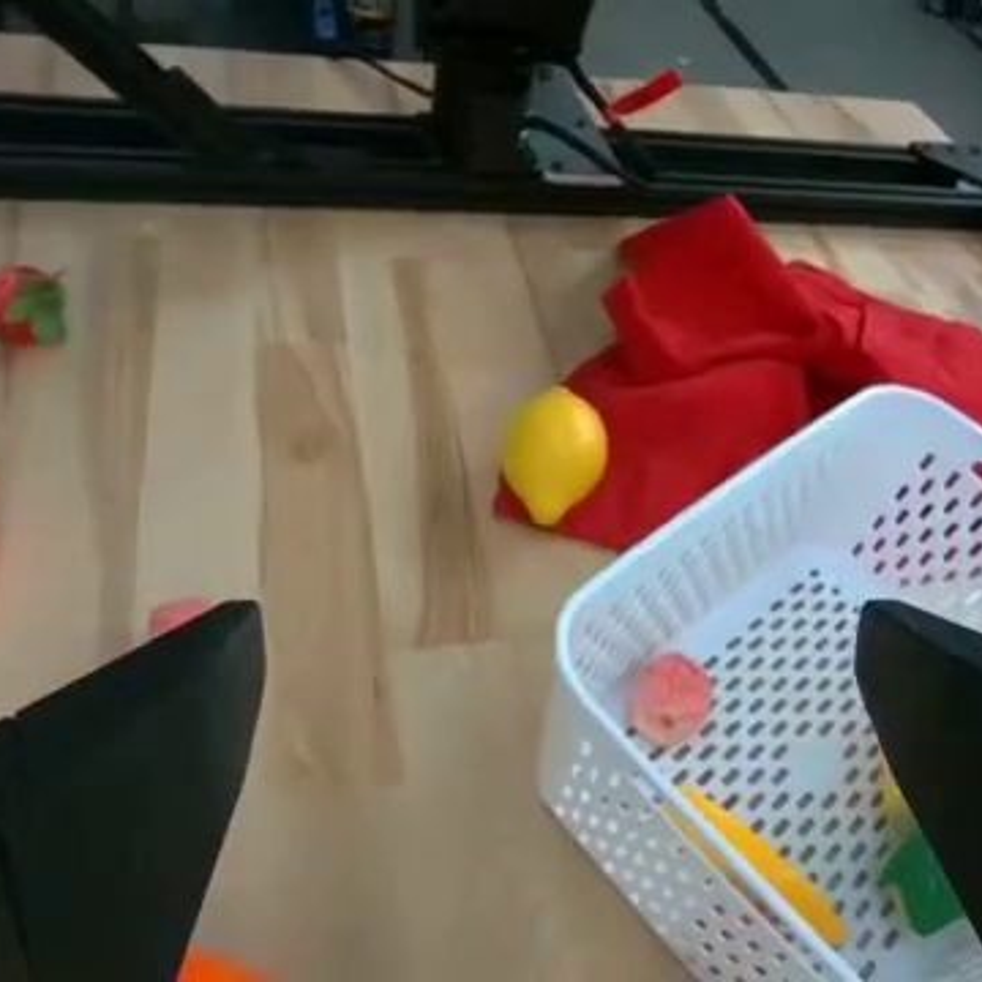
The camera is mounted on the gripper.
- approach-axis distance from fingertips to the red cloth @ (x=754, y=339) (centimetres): 31.4
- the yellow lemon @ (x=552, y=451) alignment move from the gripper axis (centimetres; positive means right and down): [0.8, 5.3]
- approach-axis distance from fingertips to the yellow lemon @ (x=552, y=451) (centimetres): 23.6
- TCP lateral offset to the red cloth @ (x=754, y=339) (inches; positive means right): 4.1
